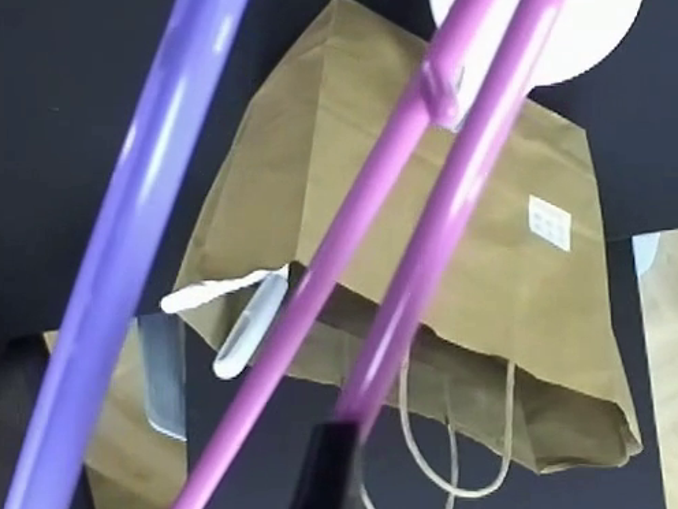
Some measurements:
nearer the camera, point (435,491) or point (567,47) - point (567,47)
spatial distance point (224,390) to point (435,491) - 8.2 inches
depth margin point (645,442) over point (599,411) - 8.5 inches
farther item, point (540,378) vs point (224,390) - point (224,390)
